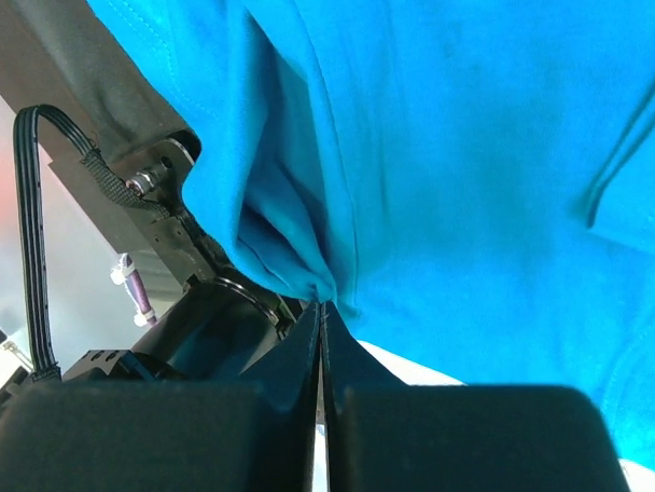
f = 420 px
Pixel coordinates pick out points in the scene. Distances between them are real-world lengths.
- the spot at column 105, row 140 / the spot at column 453, row 60 distance: 168 mm
- the spot at column 270, row 207 observed depth: 163 mm
- the spot at column 152, row 298 distance to camera: 289 mm
- the spot at column 157, row 110/the spot at column 453, row 60 closer to camera: the spot at column 453, row 60
- camera-to-spot at column 173, row 210 distance: 215 mm
- camera range to the spot at column 105, row 140: 205 mm
- the spot at column 172, row 325 range from camera: 192 mm
- Euclidean distance the spot at column 157, row 110 to the spot at column 172, row 325: 95 mm
